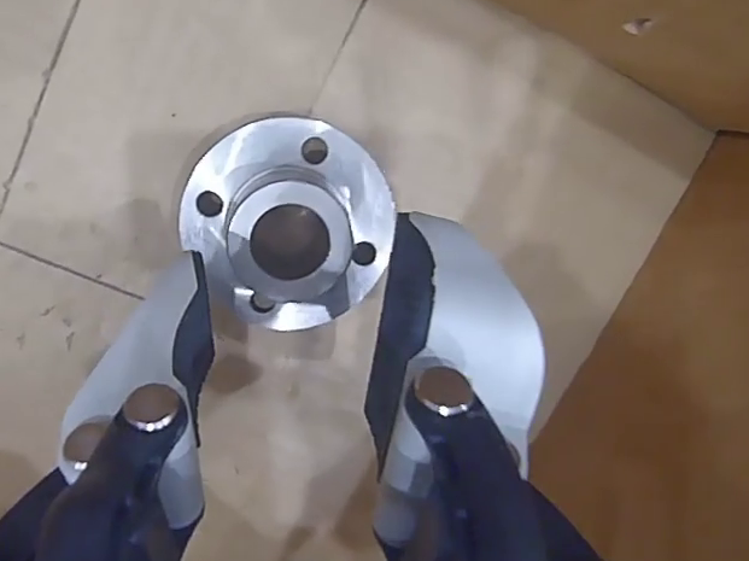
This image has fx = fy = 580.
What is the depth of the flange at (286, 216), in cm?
14.0
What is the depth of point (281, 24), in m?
0.137
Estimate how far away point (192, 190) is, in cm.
13.9
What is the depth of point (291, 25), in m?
0.138
